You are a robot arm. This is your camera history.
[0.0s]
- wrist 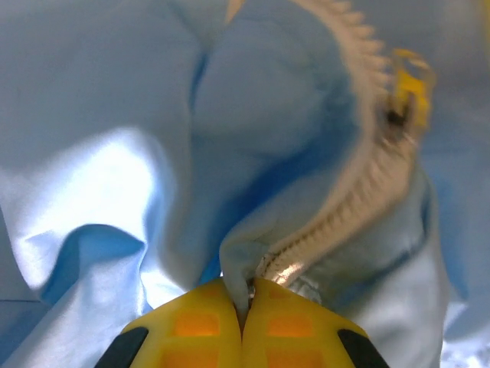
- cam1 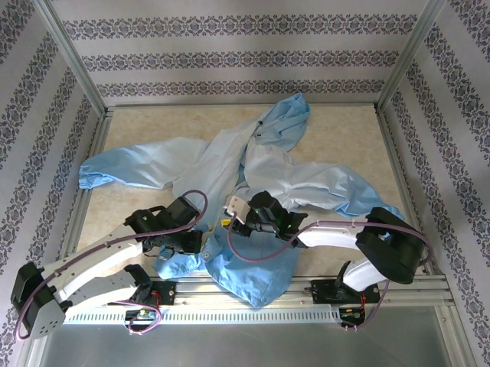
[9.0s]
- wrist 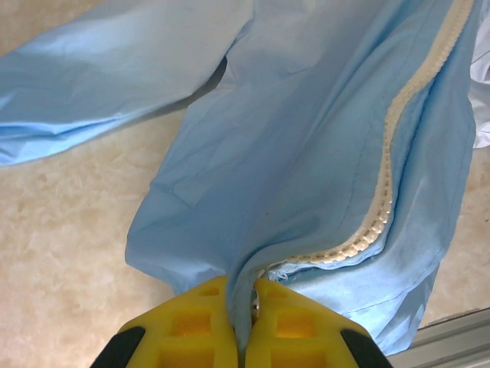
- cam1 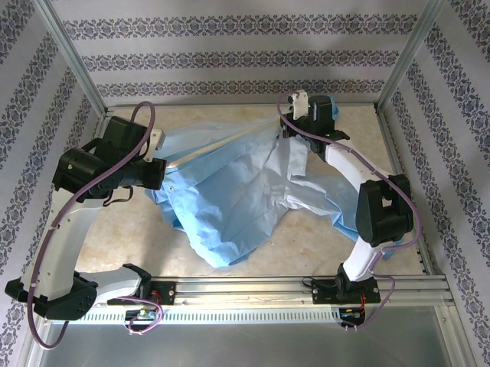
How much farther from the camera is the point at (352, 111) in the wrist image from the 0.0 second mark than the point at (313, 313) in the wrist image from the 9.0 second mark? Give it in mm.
44 mm.
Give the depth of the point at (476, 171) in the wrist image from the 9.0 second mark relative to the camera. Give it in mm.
443 mm.
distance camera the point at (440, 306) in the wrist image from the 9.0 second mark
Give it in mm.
415 mm.
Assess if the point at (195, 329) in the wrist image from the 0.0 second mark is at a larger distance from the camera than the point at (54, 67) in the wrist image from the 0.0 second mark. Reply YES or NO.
NO.
